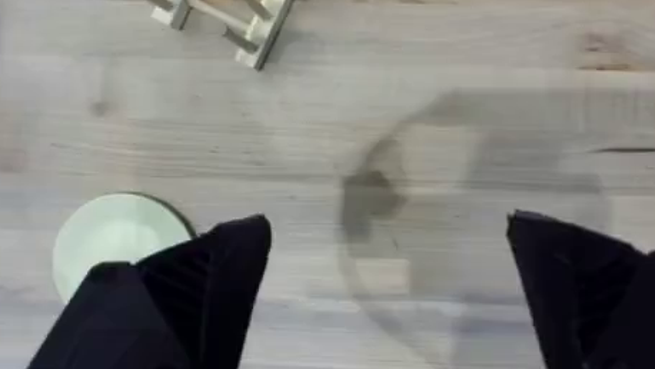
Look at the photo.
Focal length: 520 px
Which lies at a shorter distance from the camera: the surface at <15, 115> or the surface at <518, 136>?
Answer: The surface at <518, 136>.
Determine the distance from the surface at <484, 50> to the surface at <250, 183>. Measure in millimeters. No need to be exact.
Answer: 204 millimeters.
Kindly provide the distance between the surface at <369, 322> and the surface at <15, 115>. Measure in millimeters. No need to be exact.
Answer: 321 millimeters.
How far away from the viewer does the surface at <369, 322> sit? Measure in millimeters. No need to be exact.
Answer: 407 millimeters.
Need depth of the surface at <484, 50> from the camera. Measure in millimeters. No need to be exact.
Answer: 379 millimeters.
